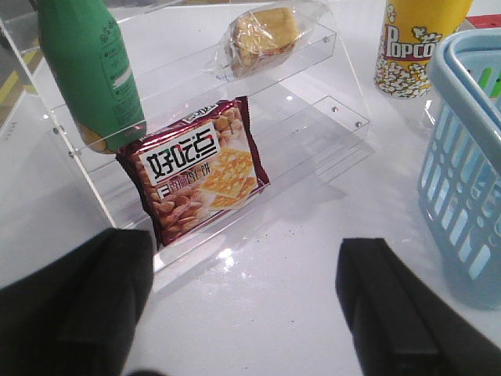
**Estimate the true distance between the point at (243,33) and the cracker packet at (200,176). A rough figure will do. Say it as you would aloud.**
sixteen centimetres

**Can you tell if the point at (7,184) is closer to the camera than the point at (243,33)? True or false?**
false

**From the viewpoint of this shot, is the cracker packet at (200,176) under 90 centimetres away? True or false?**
true

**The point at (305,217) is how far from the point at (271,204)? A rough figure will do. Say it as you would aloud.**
four centimetres

